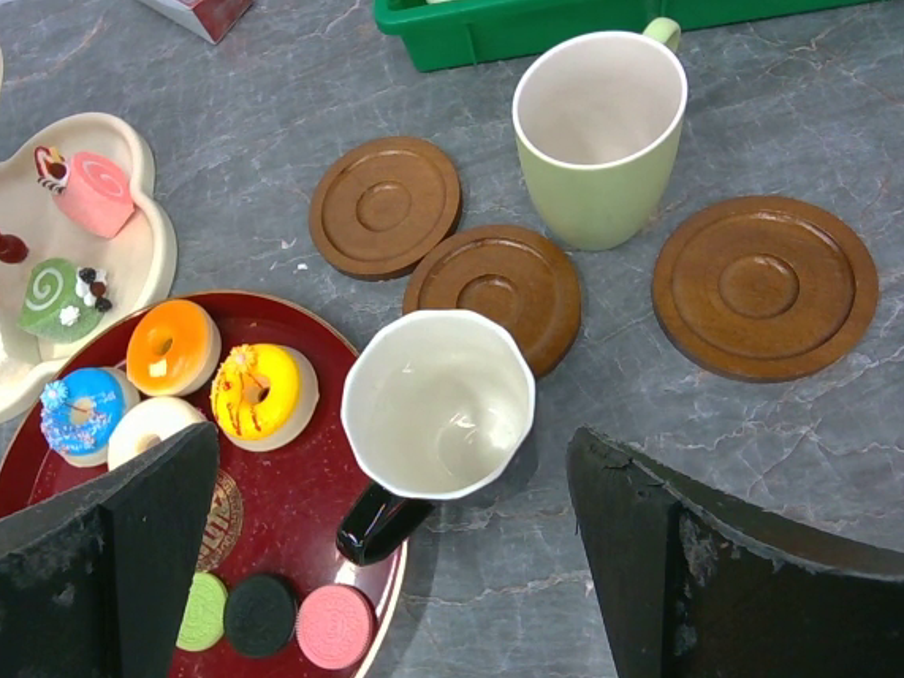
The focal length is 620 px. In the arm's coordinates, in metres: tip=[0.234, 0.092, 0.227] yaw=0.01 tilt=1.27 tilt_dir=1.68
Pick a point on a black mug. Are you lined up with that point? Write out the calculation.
Black mug: at (436, 403)
Going straight down, the gripper lands at: (508, 531)
Gap right in the picture ≈ -0.027 m
Gap up in the picture ≈ 0.063 m
Picture right, in the arm's axes = (cos(yaw), sin(yaw)) = (cos(0.01), sin(0.01)) = (1.000, 0.010)
Picture up, in the arm's axes = (-sin(yaw), cos(yaw)) = (-0.010, 1.000)
Move = gap right * picture right + gap up * picture up = -0.027 * (1.000, 0.010) + 0.063 * (-0.010, 1.000) = (-0.028, 0.063) m
Goal = tip + move = (0.234, 0.092) + (-0.028, 0.063) = (0.206, 0.155) m
Distance to move = sqrt((-0.028)^2 + 0.063^2) = 0.069 m
Lined up (within 0.02 m)? 0.069 >= 0.02, so no
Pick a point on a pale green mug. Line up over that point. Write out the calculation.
Pale green mug: at (599, 135)
Going straight down, the gripper lands at: (508, 531)
Gap right in the picture ≈ 0.076 m
Gap up in the picture ≈ 0.218 m
Picture right, in the arm's axes = (cos(yaw), sin(yaw)) = (cos(0.01), sin(0.01)) = (1.000, 0.010)
Picture up, in the arm's axes = (-sin(yaw), cos(yaw)) = (-0.010, 1.000)
Move = gap right * picture right + gap up * picture up = 0.076 * (1.000, 0.010) + 0.218 * (-0.010, 1.000) = (0.074, 0.219) m
Goal = tip + move = (0.234, 0.092) + (0.074, 0.219) = (0.308, 0.311) m
Distance to move = sqrt(0.074^2 + 0.219^2) = 0.231 m
Lined up before moving (within 0.02 m)? 0.231 >= 0.02, so no
